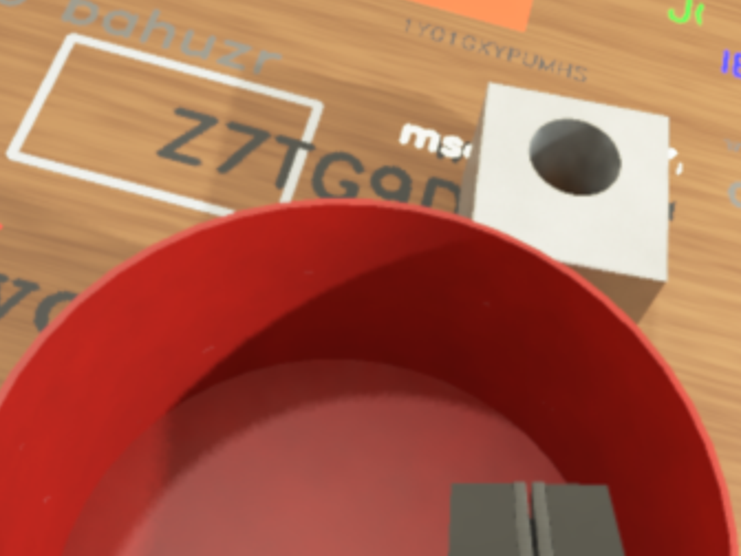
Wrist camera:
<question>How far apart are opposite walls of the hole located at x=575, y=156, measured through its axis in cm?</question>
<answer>3.1 centimetres</answer>
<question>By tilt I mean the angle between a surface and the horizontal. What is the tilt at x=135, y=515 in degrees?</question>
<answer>0 degrees</answer>
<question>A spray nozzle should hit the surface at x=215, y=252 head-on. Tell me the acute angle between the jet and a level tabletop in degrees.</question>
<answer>0 degrees</answer>
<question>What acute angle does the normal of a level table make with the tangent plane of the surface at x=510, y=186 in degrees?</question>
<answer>90 degrees</answer>
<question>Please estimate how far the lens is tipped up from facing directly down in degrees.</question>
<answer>31 degrees</answer>
